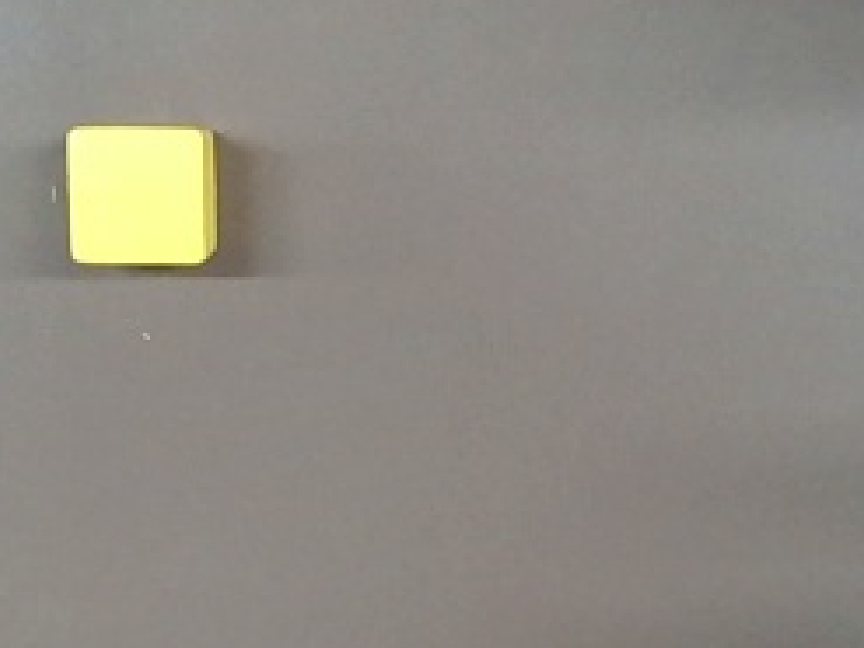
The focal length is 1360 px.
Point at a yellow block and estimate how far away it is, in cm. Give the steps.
Position in the image: (141, 180)
Endpoints: (68, 196), (215, 196)
Size in the image = 215 - 68 = 147 px
Real size ≈ 5.4 cm
Depth = focal length · real size / size in the image = 1360 · 5.4 / 147 = 50.0 cm
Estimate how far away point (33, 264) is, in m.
0.550
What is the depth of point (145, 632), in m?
0.582
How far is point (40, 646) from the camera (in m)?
0.583
